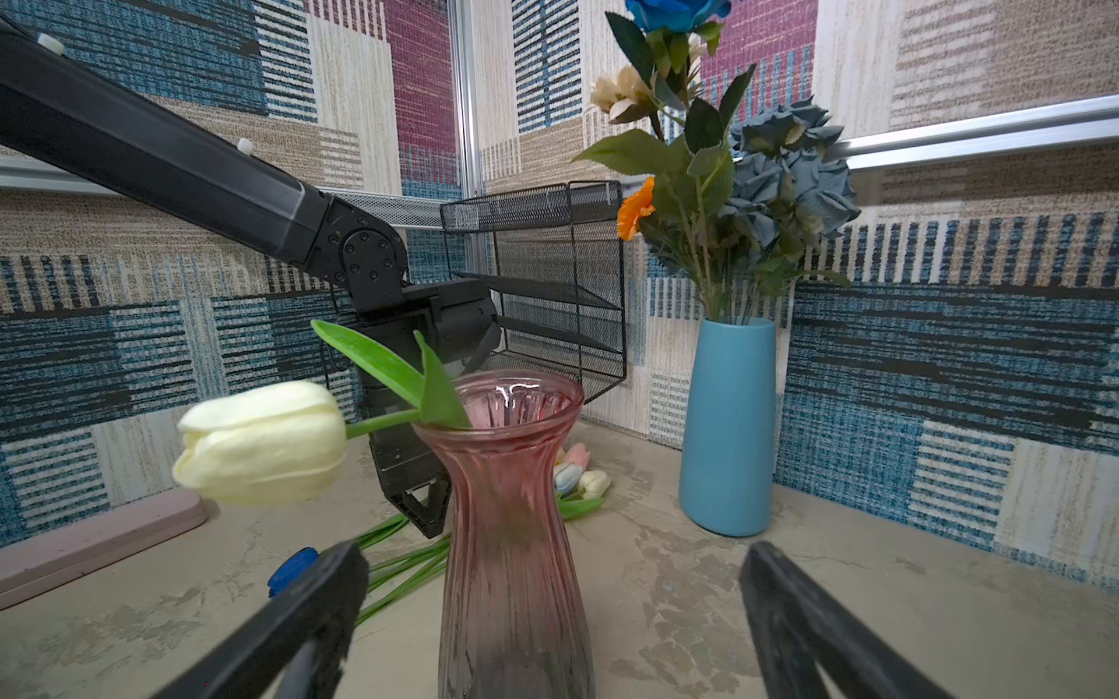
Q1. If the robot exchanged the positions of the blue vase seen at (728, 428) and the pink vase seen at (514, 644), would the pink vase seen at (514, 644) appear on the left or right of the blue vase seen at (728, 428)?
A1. right

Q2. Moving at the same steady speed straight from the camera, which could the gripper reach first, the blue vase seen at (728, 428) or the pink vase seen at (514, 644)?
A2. the pink vase

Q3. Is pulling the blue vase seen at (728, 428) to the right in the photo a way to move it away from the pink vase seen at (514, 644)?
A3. yes

